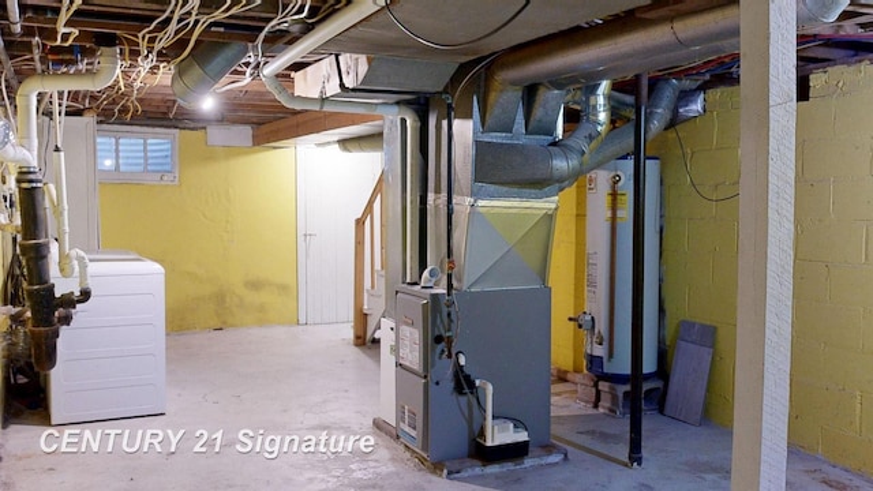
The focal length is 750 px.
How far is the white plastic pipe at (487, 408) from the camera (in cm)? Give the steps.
Opposite edges: (483, 379), (492, 445)
True size ≈ 30.4 cm
Apparent size = √((492 - 483)² + (445 - 379)²) = 67 px
Distance from the camera = focal length × true size / apparent size = 750 × 30.4 / 67 = 340.3 cm
